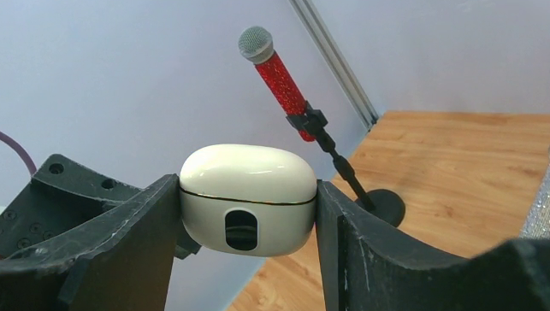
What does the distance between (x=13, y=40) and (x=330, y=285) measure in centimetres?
64.0

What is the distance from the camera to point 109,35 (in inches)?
24.26

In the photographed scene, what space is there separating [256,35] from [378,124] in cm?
48.7

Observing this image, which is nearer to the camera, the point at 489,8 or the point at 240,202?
the point at 240,202

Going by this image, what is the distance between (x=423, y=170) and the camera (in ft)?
2.325

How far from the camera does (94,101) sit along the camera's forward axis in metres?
0.616

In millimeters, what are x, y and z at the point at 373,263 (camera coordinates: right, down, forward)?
(19, 20, 71)

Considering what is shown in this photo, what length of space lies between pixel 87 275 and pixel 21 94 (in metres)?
0.624

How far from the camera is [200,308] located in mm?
777

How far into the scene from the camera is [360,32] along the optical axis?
0.788 m

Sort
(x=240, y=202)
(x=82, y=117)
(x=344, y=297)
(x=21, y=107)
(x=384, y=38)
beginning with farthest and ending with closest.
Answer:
(x=384, y=38)
(x=82, y=117)
(x=21, y=107)
(x=240, y=202)
(x=344, y=297)

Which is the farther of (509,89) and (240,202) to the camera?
(509,89)

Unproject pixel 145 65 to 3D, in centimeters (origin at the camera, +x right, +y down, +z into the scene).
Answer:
(-23.6, -16.5, 65.6)

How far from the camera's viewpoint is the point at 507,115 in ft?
2.259

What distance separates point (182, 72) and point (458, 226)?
54.7 cm

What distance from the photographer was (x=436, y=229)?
0.600m

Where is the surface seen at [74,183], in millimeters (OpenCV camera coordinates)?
(-113, 16, 203)

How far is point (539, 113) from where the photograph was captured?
2.131ft

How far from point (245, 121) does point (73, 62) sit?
0.340 meters

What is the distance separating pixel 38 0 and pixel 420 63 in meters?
0.698

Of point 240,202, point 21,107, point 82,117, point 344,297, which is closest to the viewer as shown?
point 344,297

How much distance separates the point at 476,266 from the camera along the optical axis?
0.043 m

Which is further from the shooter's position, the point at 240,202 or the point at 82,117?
the point at 82,117
